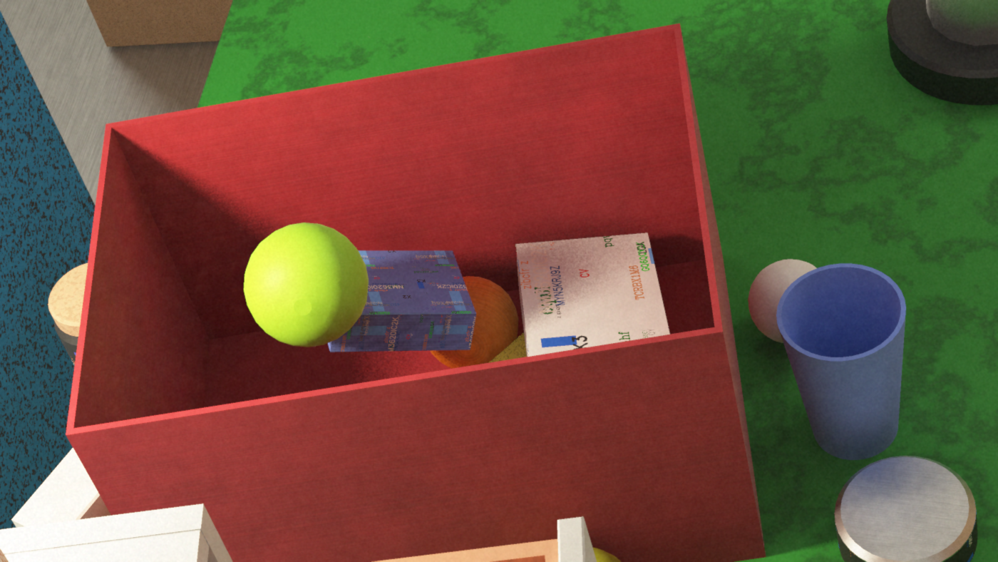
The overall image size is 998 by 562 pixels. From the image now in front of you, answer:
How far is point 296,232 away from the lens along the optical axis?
132.4cm

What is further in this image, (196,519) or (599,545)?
(599,545)

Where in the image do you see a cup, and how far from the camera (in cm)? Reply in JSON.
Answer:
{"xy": [843, 327], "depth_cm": 138.2}

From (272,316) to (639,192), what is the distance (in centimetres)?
29.3

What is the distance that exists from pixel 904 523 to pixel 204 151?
1.683 ft

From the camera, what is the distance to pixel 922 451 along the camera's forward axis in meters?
1.384

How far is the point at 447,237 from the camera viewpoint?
150.1cm

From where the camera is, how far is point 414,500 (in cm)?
129.8

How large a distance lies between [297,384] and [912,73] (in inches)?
19.82

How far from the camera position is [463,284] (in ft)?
4.668

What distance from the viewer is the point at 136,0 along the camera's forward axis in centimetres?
319.9

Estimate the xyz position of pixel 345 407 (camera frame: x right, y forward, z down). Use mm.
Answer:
(-87, 1231, 72)

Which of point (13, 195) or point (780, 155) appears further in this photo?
point (13, 195)

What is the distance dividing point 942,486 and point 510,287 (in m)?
0.363

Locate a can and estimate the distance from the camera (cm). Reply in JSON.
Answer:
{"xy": [906, 513], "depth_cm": 131.3}

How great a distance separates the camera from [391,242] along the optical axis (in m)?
1.502

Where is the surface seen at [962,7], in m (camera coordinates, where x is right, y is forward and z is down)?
(0.332, 1.547, -0.196)

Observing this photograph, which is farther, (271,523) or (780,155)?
(780,155)

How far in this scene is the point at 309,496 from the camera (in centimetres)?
129.2
